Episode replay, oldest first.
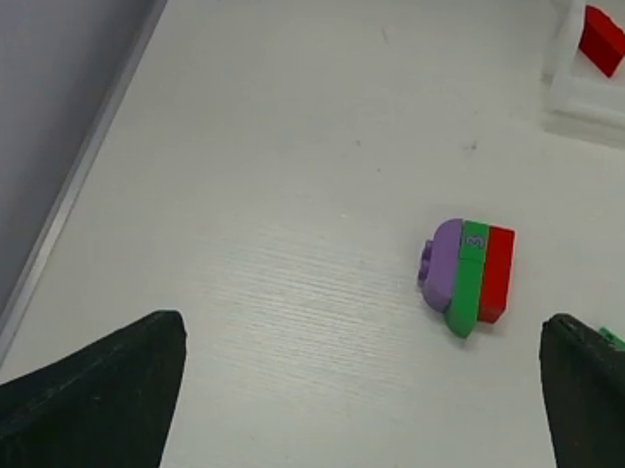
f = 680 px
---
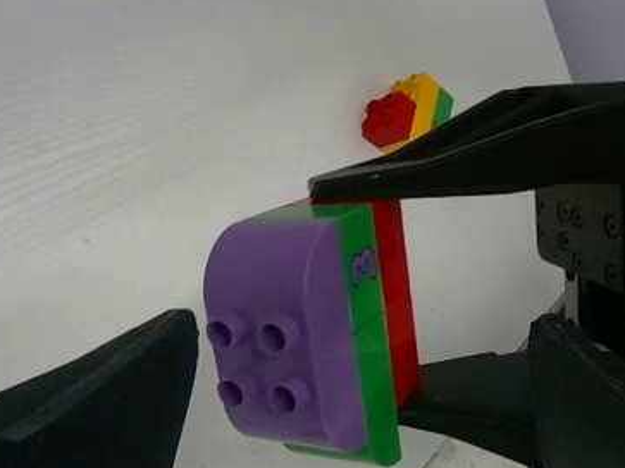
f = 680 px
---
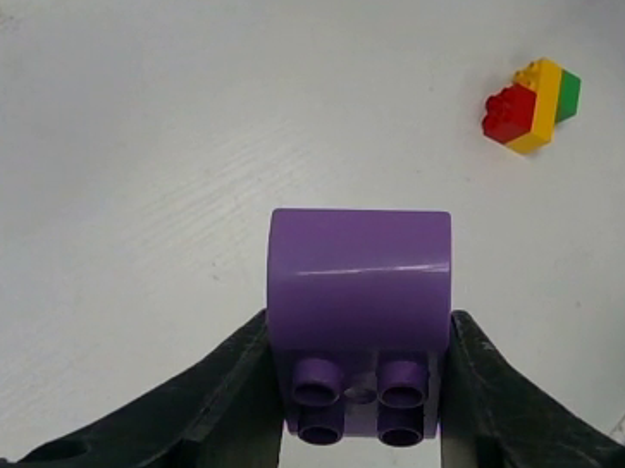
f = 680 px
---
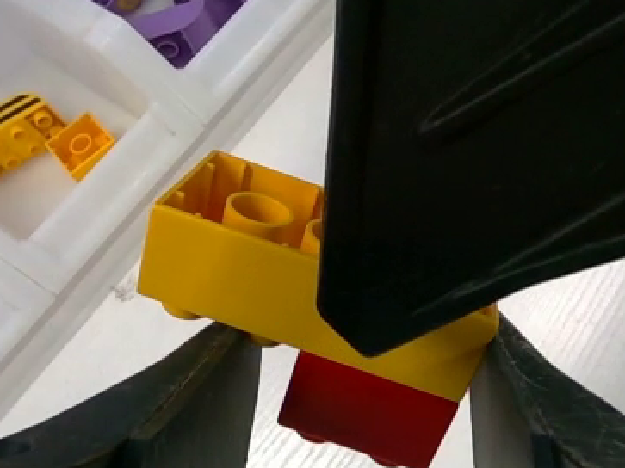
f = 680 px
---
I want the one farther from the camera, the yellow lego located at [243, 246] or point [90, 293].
I'd go with point [90, 293].
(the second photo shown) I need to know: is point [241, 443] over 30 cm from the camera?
yes
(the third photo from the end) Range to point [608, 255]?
It's 19.0 cm away.
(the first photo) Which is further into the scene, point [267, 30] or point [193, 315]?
That's point [267, 30].
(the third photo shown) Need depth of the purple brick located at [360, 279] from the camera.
I'd say 11.0 cm.
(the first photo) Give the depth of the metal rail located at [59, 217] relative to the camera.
It's 52.8 cm away.
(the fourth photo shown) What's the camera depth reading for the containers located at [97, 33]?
That's 35.9 cm.
